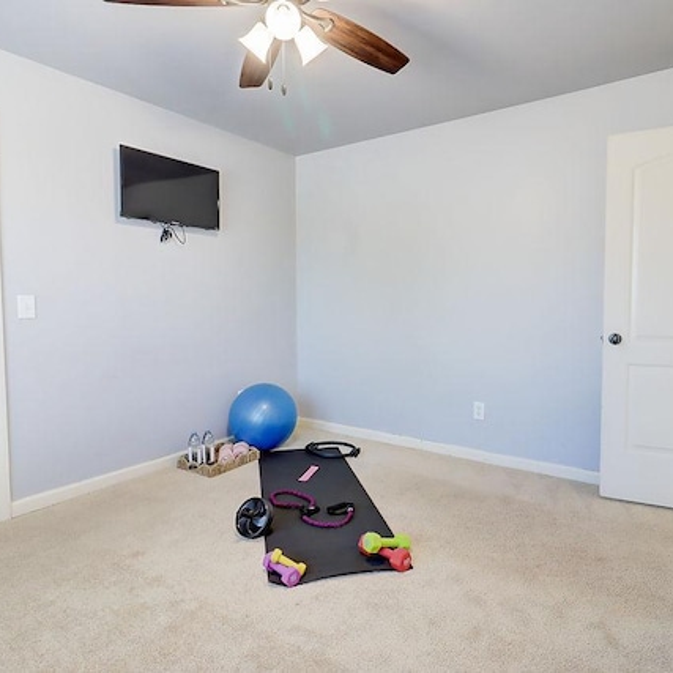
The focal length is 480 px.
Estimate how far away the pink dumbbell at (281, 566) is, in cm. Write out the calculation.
Opposite edges: (264, 557), (301, 579)
Actual size ≈ 17.5 cm
Size in pixels = sqrt((301 - 264)^2 + (579 - 557)^2) = 43 px
Depth = focal length * actual size / size in pixels = 480 * 17.5 / 43 = 195.3 cm
